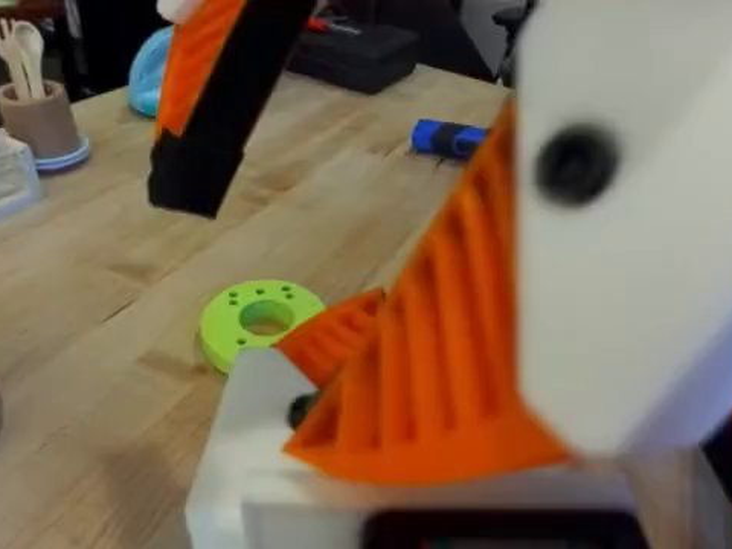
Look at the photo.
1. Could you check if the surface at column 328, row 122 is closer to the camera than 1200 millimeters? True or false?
true
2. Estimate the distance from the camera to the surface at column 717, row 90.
It's 59 millimeters away.
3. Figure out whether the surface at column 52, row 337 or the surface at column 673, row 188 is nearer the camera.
The surface at column 673, row 188 is the nearer one.
